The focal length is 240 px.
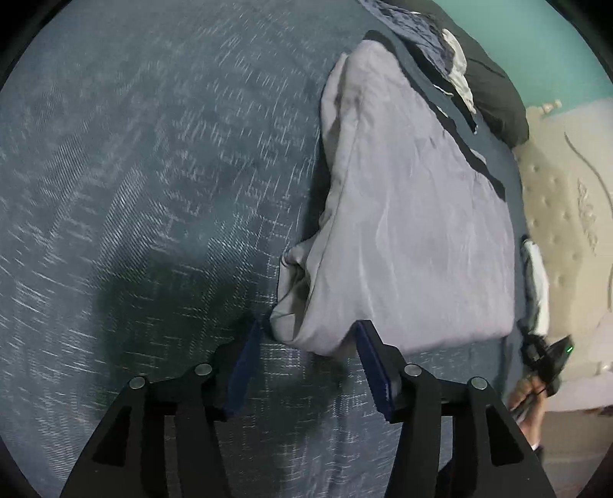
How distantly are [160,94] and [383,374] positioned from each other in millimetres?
181

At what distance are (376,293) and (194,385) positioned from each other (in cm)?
9.8

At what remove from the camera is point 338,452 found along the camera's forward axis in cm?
12.3

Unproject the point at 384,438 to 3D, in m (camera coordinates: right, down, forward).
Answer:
(0.063, 0.146, 0.147)

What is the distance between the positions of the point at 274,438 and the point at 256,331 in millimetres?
67

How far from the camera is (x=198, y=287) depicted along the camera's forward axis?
101 mm

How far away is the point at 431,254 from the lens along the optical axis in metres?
0.165

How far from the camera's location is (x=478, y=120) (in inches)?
24.47

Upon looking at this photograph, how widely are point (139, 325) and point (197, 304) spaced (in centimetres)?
3.0

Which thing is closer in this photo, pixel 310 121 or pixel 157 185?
pixel 157 185

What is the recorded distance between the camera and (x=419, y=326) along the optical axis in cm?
14.6

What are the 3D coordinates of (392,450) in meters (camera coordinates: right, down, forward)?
(0.077, 0.171, 0.152)

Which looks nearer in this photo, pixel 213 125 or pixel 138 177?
pixel 138 177

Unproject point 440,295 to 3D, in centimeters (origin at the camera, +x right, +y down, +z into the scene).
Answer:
(10.7, 2.7, 16.7)

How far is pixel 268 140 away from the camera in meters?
0.131

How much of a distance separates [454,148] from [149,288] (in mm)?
350

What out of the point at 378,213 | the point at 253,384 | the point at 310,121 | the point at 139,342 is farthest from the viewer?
the point at 310,121

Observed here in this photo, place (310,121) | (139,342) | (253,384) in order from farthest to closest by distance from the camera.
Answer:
1. (310,121)
2. (253,384)
3. (139,342)

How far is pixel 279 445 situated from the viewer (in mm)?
104

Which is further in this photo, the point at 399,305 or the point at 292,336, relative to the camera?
the point at 399,305

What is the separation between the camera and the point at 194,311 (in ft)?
0.322

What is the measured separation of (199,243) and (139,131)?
2.89 inches

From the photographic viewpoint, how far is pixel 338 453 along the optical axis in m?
0.123
